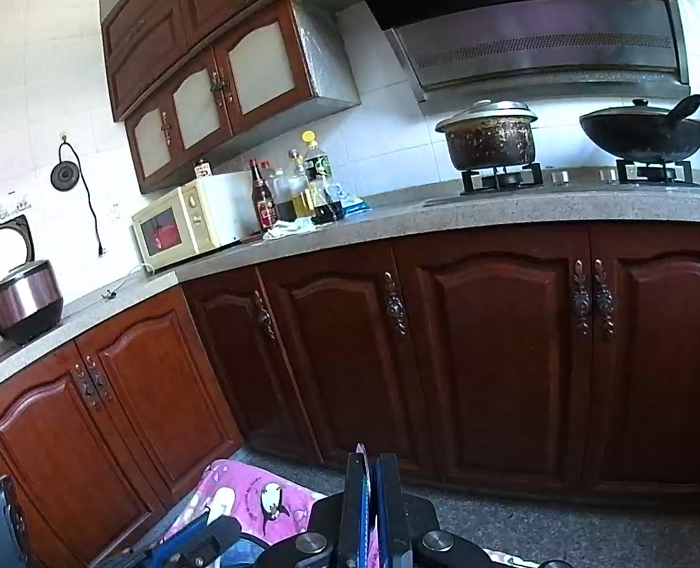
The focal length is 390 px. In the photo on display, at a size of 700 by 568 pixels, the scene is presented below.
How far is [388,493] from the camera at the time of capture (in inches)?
3.57

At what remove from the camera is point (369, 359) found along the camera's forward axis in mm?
931

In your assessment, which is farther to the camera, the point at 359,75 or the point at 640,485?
the point at 359,75

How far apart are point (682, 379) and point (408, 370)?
0.630 metres

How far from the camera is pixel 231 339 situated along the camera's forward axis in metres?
1.177

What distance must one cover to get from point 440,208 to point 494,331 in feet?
0.886

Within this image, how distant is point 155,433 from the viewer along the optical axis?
1066 mm

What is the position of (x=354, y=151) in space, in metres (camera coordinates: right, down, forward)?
(0.015, -0.499, 1.382)

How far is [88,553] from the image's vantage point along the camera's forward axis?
29.75 inches

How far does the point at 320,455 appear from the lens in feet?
3.805

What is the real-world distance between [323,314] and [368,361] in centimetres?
16.3

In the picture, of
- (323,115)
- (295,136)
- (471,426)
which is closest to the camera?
(471,426)

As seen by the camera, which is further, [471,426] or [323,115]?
[323,115]

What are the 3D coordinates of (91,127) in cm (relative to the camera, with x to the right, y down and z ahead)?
(-119.1, -81.4, 141.3)

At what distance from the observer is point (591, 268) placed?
1.980ft

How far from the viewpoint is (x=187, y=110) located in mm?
1339

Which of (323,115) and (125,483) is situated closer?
(125,483)

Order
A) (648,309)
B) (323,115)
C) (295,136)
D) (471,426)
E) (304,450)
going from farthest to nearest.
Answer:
(295,136) > (323,115) > (304,450) > (471,426) > (648,309)

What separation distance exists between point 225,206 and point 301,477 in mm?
1032

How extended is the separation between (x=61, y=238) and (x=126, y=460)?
0.975 m

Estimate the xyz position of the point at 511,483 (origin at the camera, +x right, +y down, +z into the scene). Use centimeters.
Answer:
(41.8, 49.4, 82.6)

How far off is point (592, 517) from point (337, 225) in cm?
97.9

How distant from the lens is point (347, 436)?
1.066m
